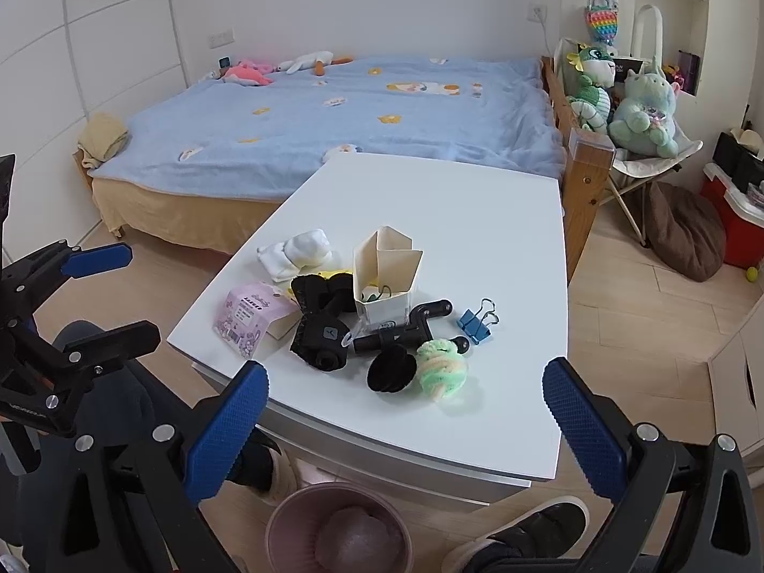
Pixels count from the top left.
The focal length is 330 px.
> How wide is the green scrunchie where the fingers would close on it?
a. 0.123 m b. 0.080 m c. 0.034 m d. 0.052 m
c
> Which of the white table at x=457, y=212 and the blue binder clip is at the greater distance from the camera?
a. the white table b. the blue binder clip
a
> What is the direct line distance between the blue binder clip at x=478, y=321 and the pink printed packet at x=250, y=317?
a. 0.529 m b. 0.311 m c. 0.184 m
c
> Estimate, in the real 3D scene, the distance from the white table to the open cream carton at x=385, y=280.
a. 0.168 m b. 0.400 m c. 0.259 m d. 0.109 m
a
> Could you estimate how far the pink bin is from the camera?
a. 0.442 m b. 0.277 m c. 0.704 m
a
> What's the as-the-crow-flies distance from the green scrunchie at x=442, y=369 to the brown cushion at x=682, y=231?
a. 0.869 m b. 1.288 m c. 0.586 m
b
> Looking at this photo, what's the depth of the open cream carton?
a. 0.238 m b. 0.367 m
a
